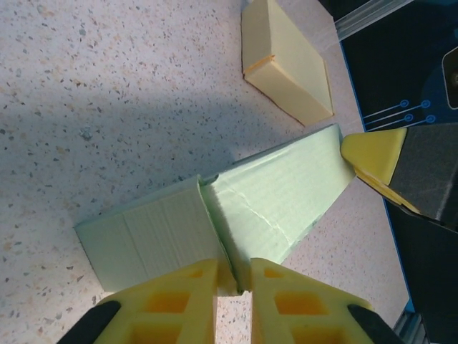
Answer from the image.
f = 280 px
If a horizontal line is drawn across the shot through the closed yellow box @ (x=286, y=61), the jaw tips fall below it.
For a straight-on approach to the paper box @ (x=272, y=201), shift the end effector 0.6 in right and 0.5 in up.
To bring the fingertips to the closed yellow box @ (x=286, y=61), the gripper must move 2.3 in right, 1.6 in up and 10.8 in forward.
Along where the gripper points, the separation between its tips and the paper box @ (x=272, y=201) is 1.0 in.
